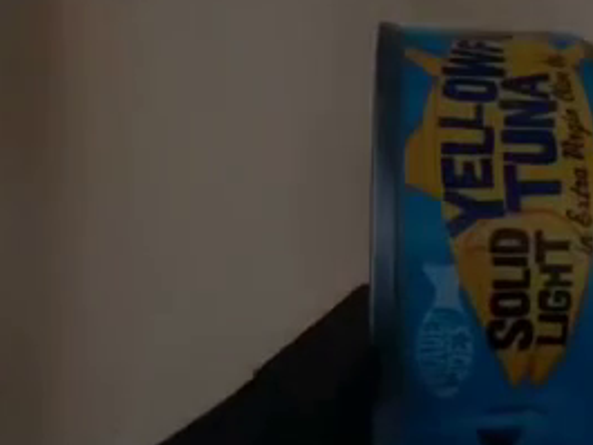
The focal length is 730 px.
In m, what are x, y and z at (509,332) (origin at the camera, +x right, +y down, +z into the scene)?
(0.024, 0.013, 0.081)

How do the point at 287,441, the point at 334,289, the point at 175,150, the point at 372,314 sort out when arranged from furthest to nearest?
1. the point at 175,150
2. the point at 334,289
3. the point at 372,314
4. the point at 287,441

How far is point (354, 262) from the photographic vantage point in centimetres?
20.1

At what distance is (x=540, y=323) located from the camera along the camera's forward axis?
0.081m

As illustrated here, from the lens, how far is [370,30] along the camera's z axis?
21.5 centimetres

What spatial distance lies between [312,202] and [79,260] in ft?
0.226

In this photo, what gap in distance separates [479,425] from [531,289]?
1.7 centimetres

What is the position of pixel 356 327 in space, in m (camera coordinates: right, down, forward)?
(0.008, 0.013, 0.089)

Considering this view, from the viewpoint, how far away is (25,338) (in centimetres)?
22.2

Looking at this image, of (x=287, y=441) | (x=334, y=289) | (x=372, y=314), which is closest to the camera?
(x=287, y=441)

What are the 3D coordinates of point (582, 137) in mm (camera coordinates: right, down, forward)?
(36, -11, 87)

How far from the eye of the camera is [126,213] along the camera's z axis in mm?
223

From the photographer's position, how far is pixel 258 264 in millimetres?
208

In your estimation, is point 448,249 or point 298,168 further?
point 298,168

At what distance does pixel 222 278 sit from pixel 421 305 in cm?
13.2

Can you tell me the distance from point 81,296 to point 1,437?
4.2cm

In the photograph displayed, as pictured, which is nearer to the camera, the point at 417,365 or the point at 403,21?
the point at 417,365

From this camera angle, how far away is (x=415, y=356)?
0.083 m

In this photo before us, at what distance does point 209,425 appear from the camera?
2.67 inches

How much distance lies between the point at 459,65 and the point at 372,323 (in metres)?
0.037

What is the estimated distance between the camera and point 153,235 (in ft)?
0.719

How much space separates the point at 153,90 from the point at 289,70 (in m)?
0.042

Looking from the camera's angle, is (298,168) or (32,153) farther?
(32,153)
